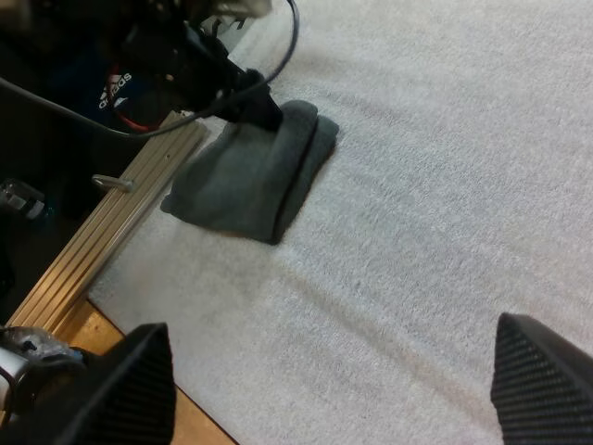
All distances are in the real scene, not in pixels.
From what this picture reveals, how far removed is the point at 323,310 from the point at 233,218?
0.15 m

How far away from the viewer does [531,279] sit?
1.392 feet

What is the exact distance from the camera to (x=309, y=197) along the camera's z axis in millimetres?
560

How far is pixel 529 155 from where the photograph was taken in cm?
47.3

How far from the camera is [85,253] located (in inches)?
26.74

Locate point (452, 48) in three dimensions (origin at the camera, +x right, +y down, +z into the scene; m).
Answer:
(0.151, -0.185, 0.574)

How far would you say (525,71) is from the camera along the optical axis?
514mm

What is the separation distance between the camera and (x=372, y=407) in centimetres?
43.5

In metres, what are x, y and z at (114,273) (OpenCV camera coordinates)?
(-0.220, 0.048, 0.662)

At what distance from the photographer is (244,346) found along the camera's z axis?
526 mm

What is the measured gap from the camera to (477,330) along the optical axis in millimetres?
425

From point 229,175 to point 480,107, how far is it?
25.8 centimetres

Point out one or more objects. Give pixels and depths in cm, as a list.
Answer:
- ribbed metal rail [121,212]: 69.1 cm

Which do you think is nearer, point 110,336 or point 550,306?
point 550,306

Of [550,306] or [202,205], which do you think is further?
[202,205]

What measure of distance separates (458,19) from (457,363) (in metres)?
0.36

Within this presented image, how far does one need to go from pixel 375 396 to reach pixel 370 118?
0.29 m
